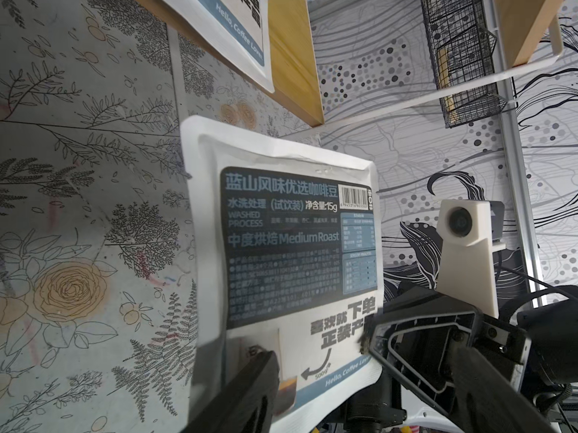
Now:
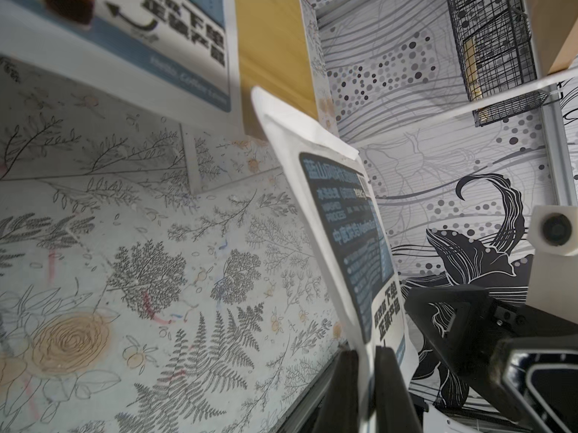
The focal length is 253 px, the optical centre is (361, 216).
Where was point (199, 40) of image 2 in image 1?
[245, 0]
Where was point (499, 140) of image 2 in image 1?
[466, 141]
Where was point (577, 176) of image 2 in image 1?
[529, 175]
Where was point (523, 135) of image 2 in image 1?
[486, 138]
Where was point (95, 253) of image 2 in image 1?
[94, 206]
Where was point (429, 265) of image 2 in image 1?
[402, 255]
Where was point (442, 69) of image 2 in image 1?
[417, 75]
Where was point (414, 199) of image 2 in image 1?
[389, 194]
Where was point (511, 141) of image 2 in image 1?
[475, 143]
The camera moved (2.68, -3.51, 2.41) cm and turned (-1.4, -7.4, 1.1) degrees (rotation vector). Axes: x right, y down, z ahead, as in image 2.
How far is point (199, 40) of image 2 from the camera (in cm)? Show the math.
In image 1: (245, 0)
Lens distortion: small, but non-square pixels can throw off triangulation
Depth by eye: about 11.5 cm
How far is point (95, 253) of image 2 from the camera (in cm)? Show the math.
In image 1: (94, 206)
Lens distortion: small
Without the rotation = (94, 206) rotated by (1.4, 7.4, -1.1) degrees = (155, 206)
Parallax in x = 155 - 95 = 60 px
Pixels from centre = 155 - 361 = -206 px
Depth = (focal length * move right - pixels from centre * move ahead) / parallax = (253 * 2.68 - (-206) * 2.41) / 60 = (678.04 - (-496.46)) / 60 = 1174.5 / 60 = 19.6 cm
